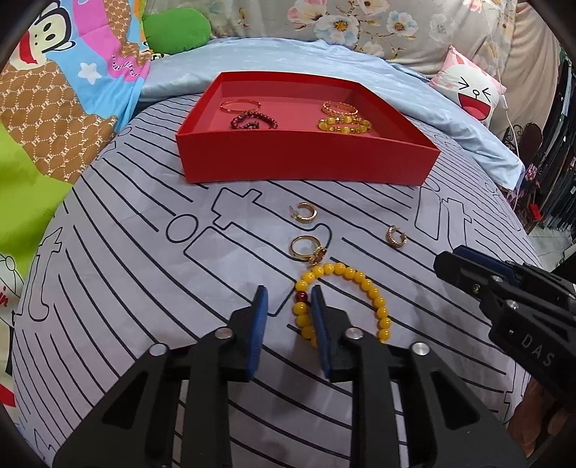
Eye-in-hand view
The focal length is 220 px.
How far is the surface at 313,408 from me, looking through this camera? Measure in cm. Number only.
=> 9.0
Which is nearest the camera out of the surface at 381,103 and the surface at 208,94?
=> surface at 208,94
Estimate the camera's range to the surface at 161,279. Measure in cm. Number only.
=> 12.4
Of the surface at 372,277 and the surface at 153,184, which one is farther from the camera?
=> surface at 153,184
